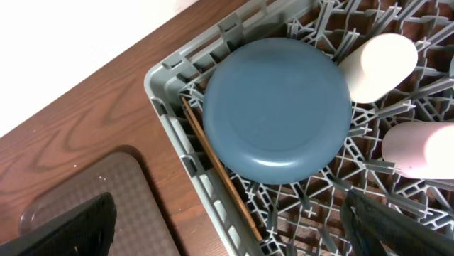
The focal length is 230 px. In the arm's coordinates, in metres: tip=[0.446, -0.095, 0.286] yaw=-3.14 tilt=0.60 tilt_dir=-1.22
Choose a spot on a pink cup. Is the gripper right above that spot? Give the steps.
Pink cup: at (418, 141)
Going straight down, the gripper lands at: (261, 176)
Gap right in the image ≈ 0.172 m
Gap up in the image ≈ 0.041 m
Image right, in the arm's axes = (cos(yaw), sin(yaw)) = (cos(-3.14), sin(-3.14)) = (-1.000, -0.002)
Image up, in the arm's axes = (-sin(yaw), cos(yaw)) = (0.002, -1.000)
Move = gap right × image right + gap up × image up = 0.172 × (-1.000, -0.002) + 0.041 × (0.002, -1.000) = (-0.172, -0.041) m
Target = tip + move = (0.446, -0.095) + (-0.172, -0.041) = (0.274, -0.136) m
Length of the move = √((-0.172)² + (-0.041)²) = 0.177 m
Lined up (within 0.02 m)? 0.177 ≥ 0.02, so no
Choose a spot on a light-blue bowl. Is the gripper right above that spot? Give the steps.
Light-blue bowl: at (278, 104)
Going straight down, the gripper lands at: (261, 176)
Gap right in the image ≈ 0.022 m
Gap up in the image ≈ 0.085 m
Image right, in the arm's axes = (cos(yaw), sin(yaw)) = (cos(-3.14), sin(-3.14)) = (-1.000, -0.002)
Image up, in the arm's axes = (-sin(yaw), cos(yaw)) = (0.002, -1.000)
Move = gap right × image right + gap up × image up = 0.022 × (-1.000, -0.002) + 0.085 × (0.002, -1.000) = (-0.022, -0.085) m
Target = tip + move = (0.446, -0.095) + (-0.022, -0.085) = (0.424, -0.180) m
Length of the move = √((-0.022)² + (-0.085)²) = 0.088 m
Lined up (within 0.02 m)? 0.088 ≥ 0.02, so no
